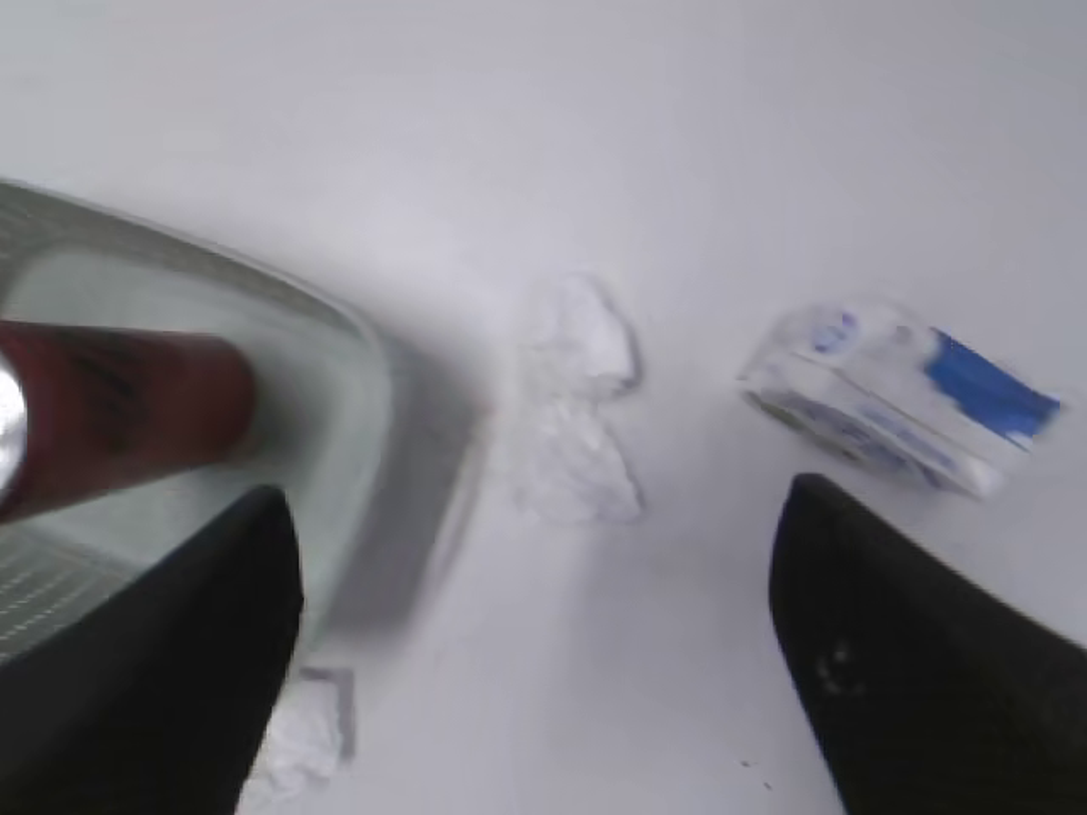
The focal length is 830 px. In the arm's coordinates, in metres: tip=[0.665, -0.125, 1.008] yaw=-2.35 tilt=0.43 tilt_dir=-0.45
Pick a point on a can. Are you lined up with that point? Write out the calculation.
Can: pixel (119, 418)
Where the gripper would land: (607, 429)
Error right in the image ~ -0.136 m
Error up in the image ~ 0.011 m
Image right, in the arm's axes = (cos(yaw), sin(yaw)) = (cos(-2.35), sin(-2.35)) = (-0.703, -0.711)
Image up, in the arm's axes = (-sin(yaw), cos(yaw)) = (0.711, -0.703)
Move = error right * image right + error up * image up = -0.136 * (-0.703, -0.711) + 0.011 * (0.711, -0.703) = (0.103, 0.089) m
Target = tip + move = (0.665, -0.125) + (0.103, 0.089) = (0.768, -0.036) m
Distance to move = sqrt(0.103**2 + 0.089**2) = 0.136 m
Lined up (within 0.02 m)? 0.136 >= 0.02, so no
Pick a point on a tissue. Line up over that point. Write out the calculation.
Tissue: pixel (574, 408)
Where the gripper would land: (607, 429)
Error right in the image ~ -0.013 m
Error up in the image ~ 0.009 m
Image right, in the arm's axes = (cos(yaw), sin(yaw)) = (cos(-2.35), sin(-2.35)) = (-0.703, -0.711)
Image up, in the arm's axes = (-sin(yaw), cos(yaw)) = (0.711, -0.703)
Move = error right * image right + error up * image up = -0.013 * (-0.703, -0.711) + 0.009 * (0.711, -0.703) = (0.016, 0.003) m
Target = tip + move = (0.665, -0.125) + (0.016, 0.003) = (0.681, -0.122) m
Distance to move = sqrt(0.016**2 + 0.003**2) = 0.016 m
Already lined up (within 0.02 m)? 0.016 < 0.02, so yes
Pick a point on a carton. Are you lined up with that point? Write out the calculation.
Carton: pixel (901, 399)
Where the gripper would land: (607, 429)
Error right in the image ~ 0.086 m
Error up in the image ~ 0.015 m
Image right, in the arm's axes = (cos(yaw), sin(yaw)) = (cos(-2.35), sin(-2.35)) = (-0.703, -0.711)
Image up, in the arm's axes = (-sin(yaw), cos(yaw)) = (0.711, -0.703)
Move = error right * image right + error up * image up = 0.086 * (-0.703, -0.711) + 0.015 * (0.711, -0.703) = (-0.050, -0.072) m
Target = tip + move = (0.665, -0.125) + (-0.050, -0.072) = (0.615, -0.197) m
Distance to move = sqrt((-0.050)**2 + (-0.072)**2) = 0.088 m
Lined up (within 0.02 m)? 0.088 >= 0.02, so no
